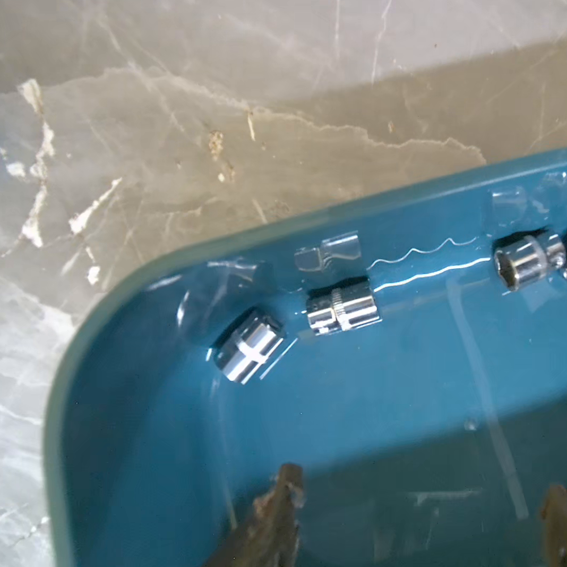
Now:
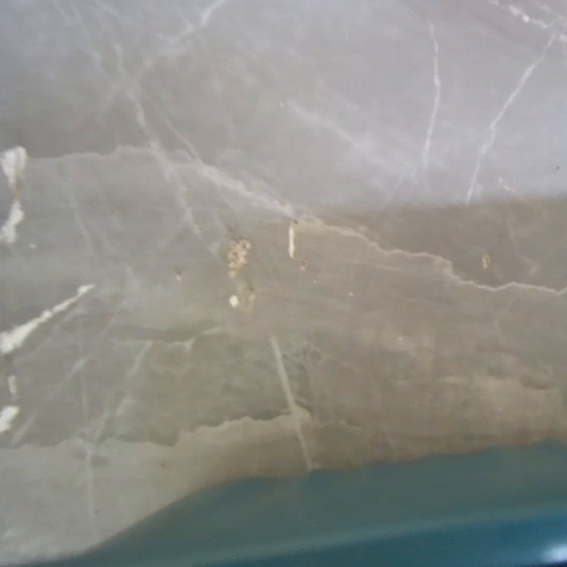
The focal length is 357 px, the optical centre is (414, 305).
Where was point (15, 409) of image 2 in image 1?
[97, 268]
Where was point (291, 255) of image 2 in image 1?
[253, 139]
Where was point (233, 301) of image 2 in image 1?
[221, 177]
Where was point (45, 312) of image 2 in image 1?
[95, 202]
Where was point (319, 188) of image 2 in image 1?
[263, 84]
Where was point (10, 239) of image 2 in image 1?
[51, 152]
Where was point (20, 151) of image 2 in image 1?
[33, 82]
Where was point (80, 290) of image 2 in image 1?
[113, 183]
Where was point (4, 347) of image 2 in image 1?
[75, 229]
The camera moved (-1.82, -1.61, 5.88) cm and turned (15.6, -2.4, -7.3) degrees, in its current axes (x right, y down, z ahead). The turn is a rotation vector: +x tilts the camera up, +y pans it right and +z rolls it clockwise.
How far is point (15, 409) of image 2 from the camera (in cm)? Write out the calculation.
Match in image 1: (97, 268)
Lens distortion: small, but non-square pixels can throw off triangulation
Estimated depth ≈ 9.7 cm
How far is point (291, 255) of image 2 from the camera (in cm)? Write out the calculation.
Match in image 1: (253, 139)
Lens distortion: small, but non-square pixels can throw off triangulation
Estimated depth ≈ 10.3 cm
